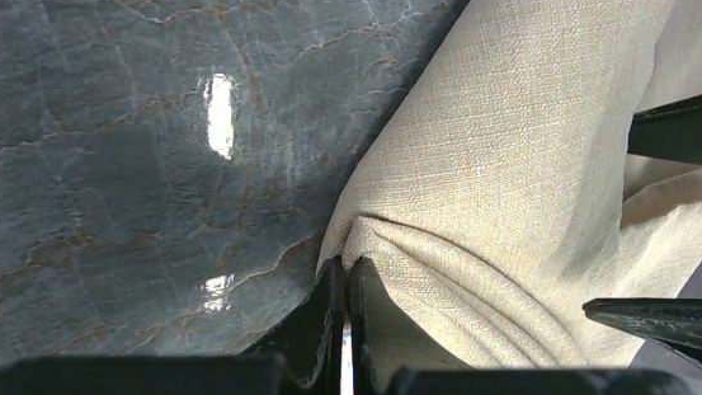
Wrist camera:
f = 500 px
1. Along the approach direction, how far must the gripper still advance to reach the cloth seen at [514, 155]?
1.1 in.
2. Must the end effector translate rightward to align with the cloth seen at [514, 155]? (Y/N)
Y.
